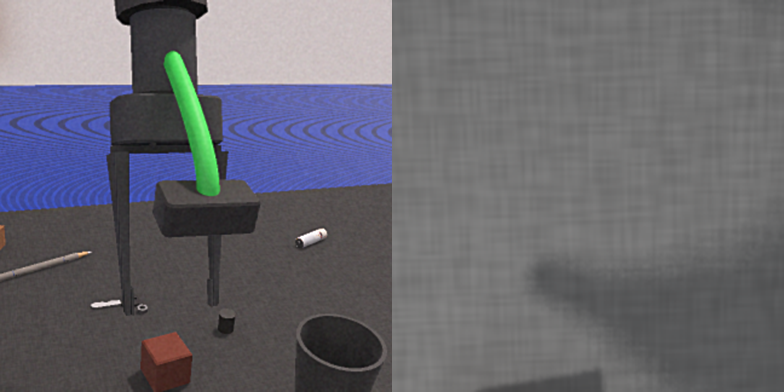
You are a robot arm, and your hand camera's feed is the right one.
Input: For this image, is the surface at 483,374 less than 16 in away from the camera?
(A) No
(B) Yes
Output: B
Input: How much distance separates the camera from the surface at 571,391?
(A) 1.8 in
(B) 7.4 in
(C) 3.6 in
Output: B
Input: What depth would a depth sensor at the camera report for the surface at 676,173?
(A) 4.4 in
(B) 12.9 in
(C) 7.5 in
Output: C
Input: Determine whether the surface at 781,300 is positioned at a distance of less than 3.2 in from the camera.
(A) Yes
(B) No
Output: B
